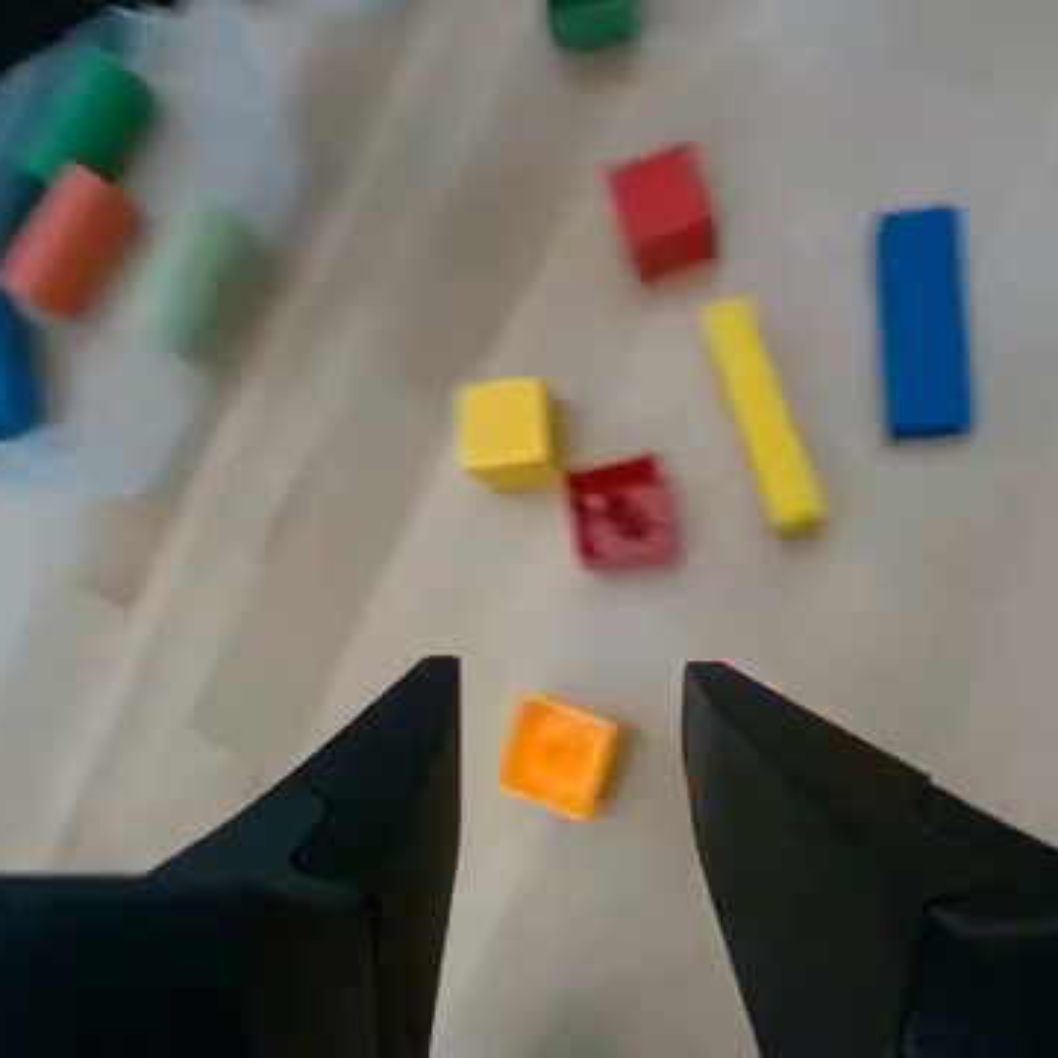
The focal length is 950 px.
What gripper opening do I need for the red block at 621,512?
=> 3.3 centimeters.
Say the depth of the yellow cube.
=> 31.4 centimeters.
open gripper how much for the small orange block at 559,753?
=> 3.7 centimeters.
